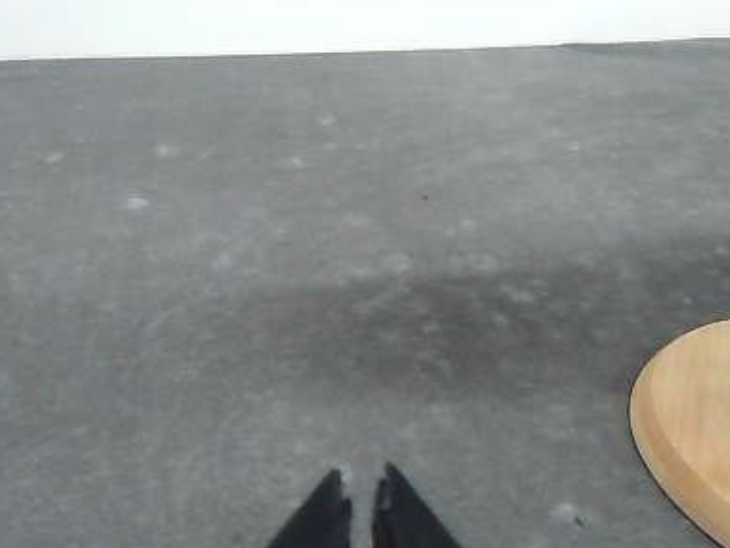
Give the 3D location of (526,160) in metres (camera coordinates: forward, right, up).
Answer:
(0.545, 0.103, 0.072)

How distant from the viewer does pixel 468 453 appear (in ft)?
1.007

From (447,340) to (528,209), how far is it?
14.5 cm

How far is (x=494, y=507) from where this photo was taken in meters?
0.284

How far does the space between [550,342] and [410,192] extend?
157 mm

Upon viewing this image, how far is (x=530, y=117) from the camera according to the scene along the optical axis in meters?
0.611

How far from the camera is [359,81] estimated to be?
666mm

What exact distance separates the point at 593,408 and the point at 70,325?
22.1cm

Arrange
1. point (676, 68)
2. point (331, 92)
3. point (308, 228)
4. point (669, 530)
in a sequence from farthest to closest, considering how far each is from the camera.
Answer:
point (676, 68) → point (331, 92) → point (308, 228) → point (669, 530)

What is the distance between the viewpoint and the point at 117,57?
69.3cm

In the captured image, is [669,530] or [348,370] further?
[348,370]

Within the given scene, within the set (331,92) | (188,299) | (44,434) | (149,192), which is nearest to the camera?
(44,434)

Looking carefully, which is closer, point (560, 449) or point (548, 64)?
point (560, 449)

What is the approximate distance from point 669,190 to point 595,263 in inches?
4.42

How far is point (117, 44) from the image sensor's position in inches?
27.08

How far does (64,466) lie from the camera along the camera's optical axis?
0.293 m

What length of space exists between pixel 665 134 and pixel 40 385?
0.444 m

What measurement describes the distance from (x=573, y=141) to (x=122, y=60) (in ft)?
1.186

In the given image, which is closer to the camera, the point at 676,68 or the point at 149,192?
the point at 149,192

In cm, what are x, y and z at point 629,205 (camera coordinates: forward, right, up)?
(49.1, 15.1, 3.9)

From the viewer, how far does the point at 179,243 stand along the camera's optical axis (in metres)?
0.433

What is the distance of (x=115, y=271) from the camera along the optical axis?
40.8cm

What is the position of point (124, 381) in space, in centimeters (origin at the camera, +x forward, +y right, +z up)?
(33.5, -9.5, -4.3)
